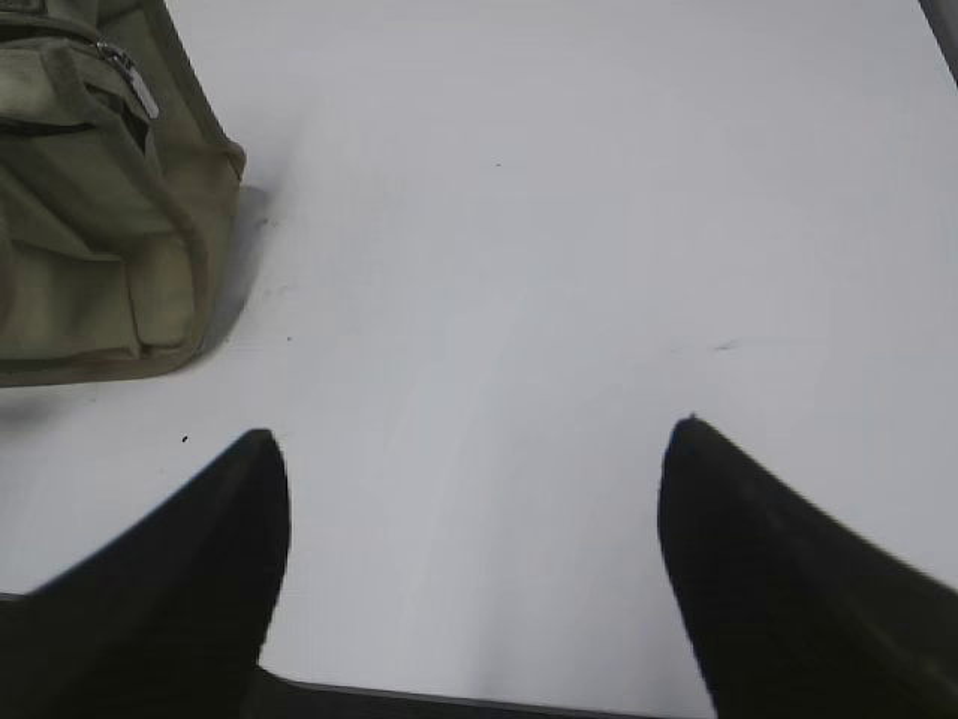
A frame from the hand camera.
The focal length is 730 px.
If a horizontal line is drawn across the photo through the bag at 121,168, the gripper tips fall below it.
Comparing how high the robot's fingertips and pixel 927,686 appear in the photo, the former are higher.
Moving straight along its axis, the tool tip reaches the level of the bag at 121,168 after 0.228 m.
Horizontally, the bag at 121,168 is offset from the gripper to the left.
